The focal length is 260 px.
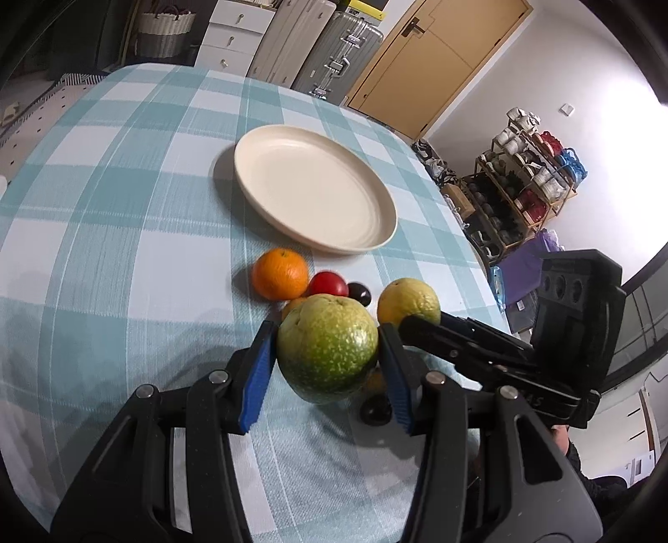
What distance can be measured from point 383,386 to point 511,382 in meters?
0.09

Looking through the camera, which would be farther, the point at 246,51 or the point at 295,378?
the point at 246,51

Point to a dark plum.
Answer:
(360, 293)

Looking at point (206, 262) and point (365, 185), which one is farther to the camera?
point (365, 185)

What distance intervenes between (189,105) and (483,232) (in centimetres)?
170.6

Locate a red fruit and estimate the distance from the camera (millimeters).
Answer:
(328, 284), 183 millimeters

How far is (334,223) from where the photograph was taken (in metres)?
0.26

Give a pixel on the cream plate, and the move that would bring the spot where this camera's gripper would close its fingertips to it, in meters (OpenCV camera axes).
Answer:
(313,196), offset (-0.014, -0.104, 0.136)

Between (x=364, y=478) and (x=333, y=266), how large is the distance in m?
0.18

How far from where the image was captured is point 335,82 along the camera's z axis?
4.169 ft

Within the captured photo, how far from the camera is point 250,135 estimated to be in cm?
23.8

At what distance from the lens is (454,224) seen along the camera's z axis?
440 millimetres

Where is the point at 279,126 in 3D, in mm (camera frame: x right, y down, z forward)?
(-57, -161, 272)

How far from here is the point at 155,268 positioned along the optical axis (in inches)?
5.83

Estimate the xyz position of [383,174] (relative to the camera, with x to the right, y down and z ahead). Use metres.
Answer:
(0.092, -0.142, 0.394)

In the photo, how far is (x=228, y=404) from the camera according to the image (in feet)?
0.22

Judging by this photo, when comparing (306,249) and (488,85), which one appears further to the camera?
(488,85)

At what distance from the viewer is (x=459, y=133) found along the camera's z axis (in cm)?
183.1

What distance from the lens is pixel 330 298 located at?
4.05 inches

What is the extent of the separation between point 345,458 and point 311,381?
0.10 m

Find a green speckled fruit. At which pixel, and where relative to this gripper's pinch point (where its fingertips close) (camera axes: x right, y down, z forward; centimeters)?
(328,351), offset (0.1, -0.3, -4.2)
